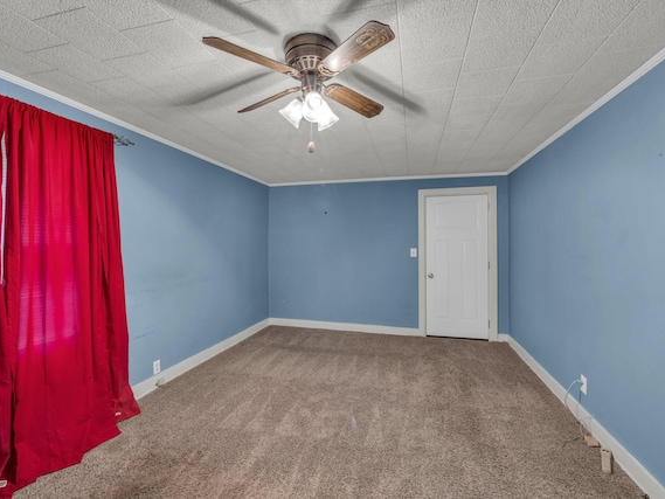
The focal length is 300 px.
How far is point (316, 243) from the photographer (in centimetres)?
486

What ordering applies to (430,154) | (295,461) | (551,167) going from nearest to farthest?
(295,461)
(551,167)
(430,154)

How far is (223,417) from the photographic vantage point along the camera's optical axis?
2359mm

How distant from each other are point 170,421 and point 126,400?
40cm

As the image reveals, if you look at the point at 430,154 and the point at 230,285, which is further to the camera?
the point at 230,285

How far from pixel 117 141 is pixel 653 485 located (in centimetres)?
413

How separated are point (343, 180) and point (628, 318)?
3605mm

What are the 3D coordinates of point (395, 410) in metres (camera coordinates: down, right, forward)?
(1.32, 0.51, 2.47)

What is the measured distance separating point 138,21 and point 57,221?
4.62 feet

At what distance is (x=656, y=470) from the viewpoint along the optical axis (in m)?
1.62

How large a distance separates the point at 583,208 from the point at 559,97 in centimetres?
85

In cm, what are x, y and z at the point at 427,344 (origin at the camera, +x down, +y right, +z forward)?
(128, 128, 410)

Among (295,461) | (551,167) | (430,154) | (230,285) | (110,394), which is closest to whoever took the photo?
(295,461)

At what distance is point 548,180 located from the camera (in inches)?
115

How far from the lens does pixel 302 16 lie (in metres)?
1.29

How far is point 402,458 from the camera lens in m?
1.91

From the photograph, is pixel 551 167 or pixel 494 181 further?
pixel 494 181

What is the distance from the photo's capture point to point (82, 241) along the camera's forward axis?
210 cm

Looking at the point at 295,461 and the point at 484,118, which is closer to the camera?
the point at 295,461

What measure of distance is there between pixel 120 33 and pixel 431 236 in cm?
395

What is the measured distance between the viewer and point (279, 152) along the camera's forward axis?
3.26 metres

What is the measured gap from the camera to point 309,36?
137 cm

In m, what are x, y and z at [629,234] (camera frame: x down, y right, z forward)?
(-0.09, 1.79, 1.84)
